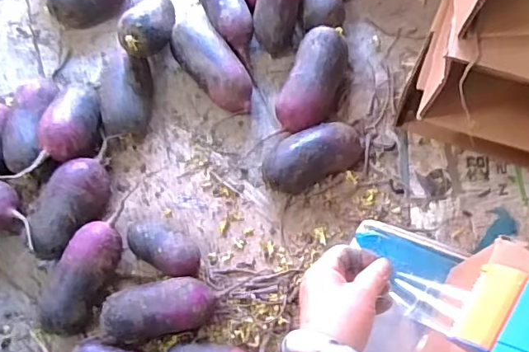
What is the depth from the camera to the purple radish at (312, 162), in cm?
66.2
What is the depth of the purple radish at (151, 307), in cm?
62.2
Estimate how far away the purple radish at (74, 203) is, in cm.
65.4
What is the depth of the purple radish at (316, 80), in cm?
68.0
